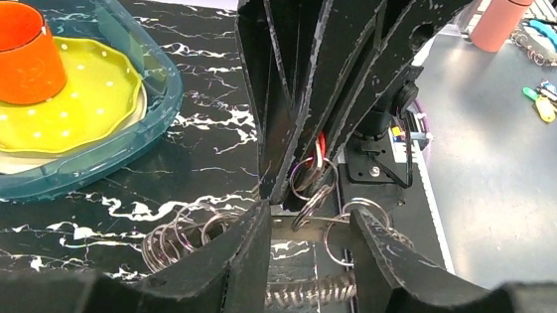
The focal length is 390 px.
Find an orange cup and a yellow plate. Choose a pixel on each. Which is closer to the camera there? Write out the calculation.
Orange cup: at (32, 70), depth ≈ 43.0 cm
Yellow plate: at (95, 101), depth ≈ 48.4 cm
Depths: 43.0 < 48.4
Answer: orange cup
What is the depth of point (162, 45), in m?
0.594
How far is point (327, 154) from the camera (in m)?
0.137
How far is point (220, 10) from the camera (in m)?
0.669
